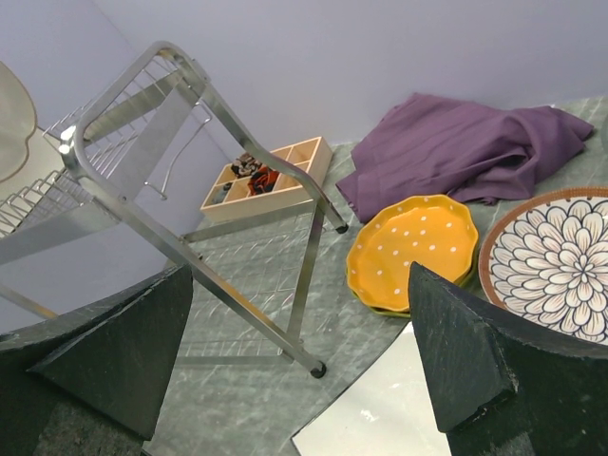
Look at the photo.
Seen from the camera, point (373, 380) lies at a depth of 0.460 metres.
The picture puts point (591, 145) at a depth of 0.527 metres.
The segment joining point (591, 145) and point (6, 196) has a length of 0.816 metres.
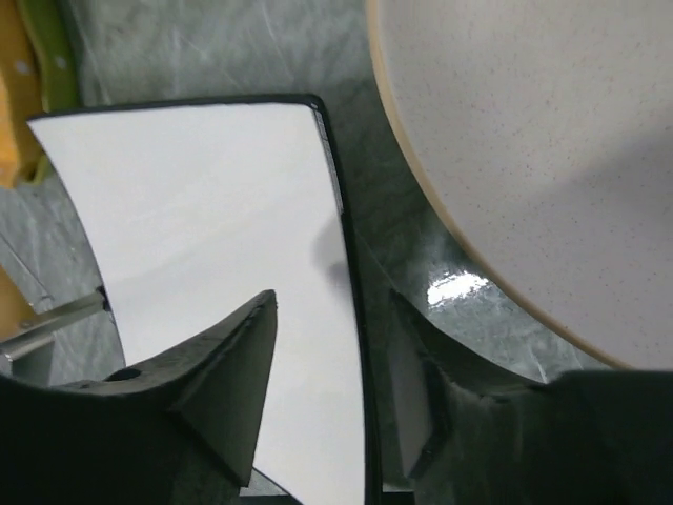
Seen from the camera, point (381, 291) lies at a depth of 0.187 metres.
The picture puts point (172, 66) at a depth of 0.212 metres.
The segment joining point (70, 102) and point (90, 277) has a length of 0.161 metres.
